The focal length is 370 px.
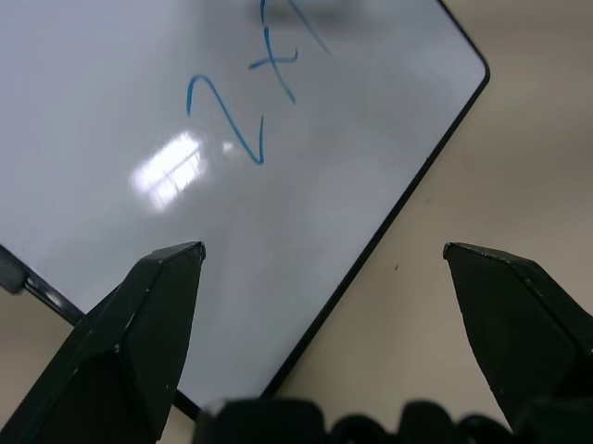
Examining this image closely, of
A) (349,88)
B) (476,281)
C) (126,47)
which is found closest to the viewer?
(476,281)

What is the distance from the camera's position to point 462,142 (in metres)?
0.23

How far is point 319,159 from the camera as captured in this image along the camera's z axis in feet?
0.60

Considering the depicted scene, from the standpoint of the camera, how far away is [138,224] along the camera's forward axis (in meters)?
0.14

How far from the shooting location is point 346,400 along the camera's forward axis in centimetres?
15.9

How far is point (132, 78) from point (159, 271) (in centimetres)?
11.1

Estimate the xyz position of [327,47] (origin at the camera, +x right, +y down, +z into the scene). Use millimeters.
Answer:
(17, -96, 198)

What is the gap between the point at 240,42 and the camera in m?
0.17

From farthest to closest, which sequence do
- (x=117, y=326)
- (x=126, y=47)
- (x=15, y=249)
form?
1. (x=126, y=47)
2. (x=15, y=249)
3. (x=117, y=326)

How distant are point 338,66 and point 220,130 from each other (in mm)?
80

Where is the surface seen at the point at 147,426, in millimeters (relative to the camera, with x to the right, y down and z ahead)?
(-27, 38, 67)

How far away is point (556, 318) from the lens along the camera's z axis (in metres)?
0.06

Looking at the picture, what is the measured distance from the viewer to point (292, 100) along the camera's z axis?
18.3 centimetres

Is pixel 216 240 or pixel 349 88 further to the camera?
pixel 349 88

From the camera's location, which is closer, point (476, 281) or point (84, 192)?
point (476, 281)

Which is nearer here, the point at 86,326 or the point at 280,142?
the point at 86,326

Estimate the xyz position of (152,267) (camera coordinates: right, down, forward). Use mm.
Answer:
(-29, 9, 75)

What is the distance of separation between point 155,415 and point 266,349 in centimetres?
9.1

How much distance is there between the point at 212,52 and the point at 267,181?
0.213 ft

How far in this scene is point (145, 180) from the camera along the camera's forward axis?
146mm

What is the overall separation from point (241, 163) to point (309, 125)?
43mm

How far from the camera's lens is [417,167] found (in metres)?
0.21
